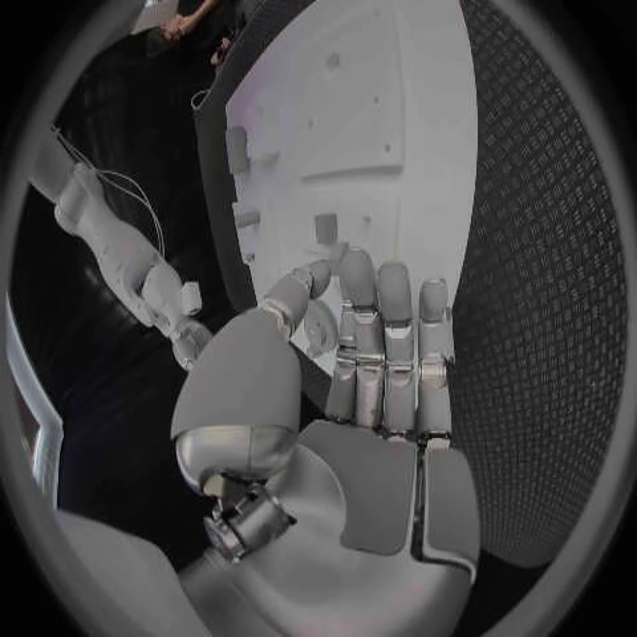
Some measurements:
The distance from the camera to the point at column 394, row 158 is 99 millimetres.
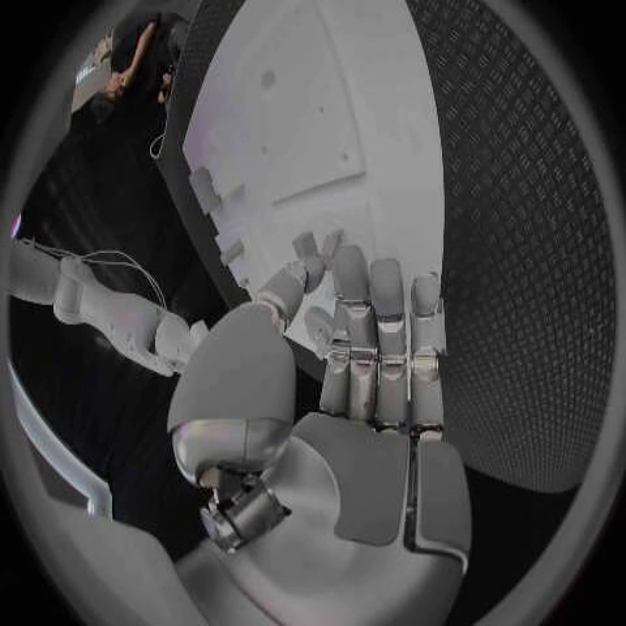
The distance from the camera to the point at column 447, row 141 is 65 millimetres.
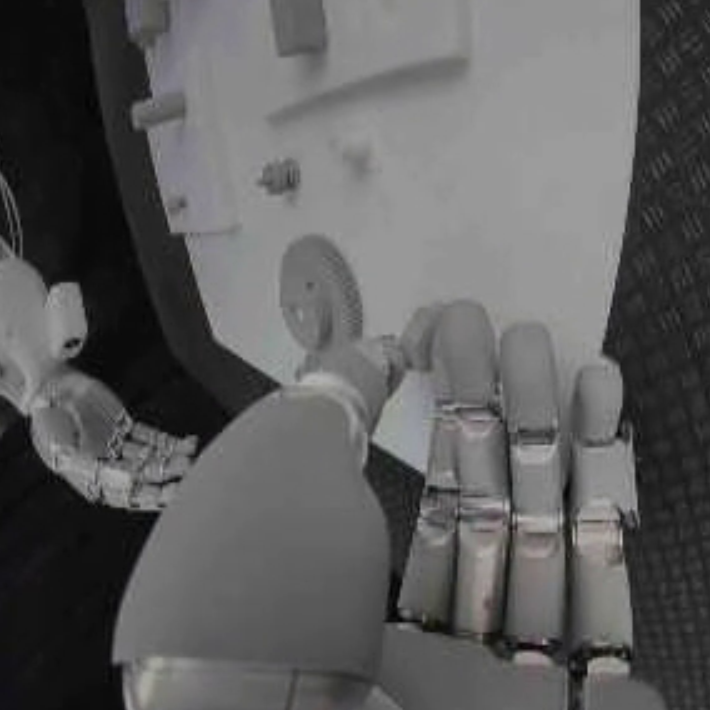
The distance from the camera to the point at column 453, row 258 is 129 millimetres.
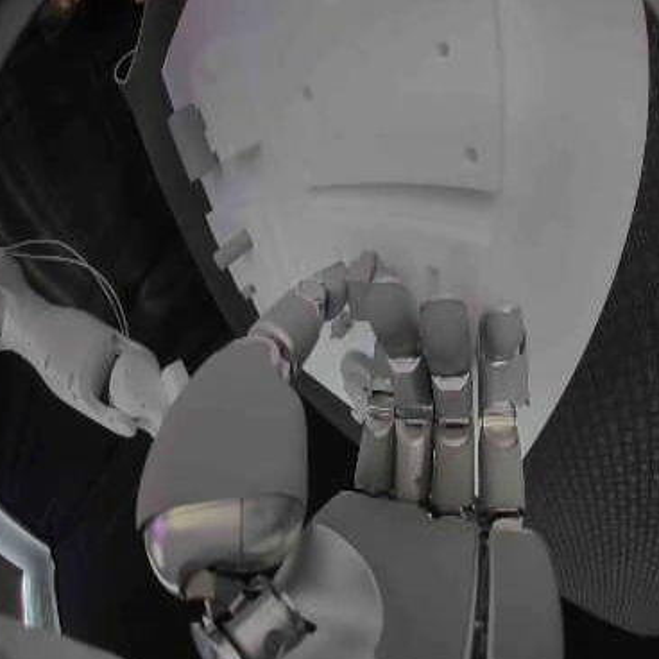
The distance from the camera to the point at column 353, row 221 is 130 millimetres.
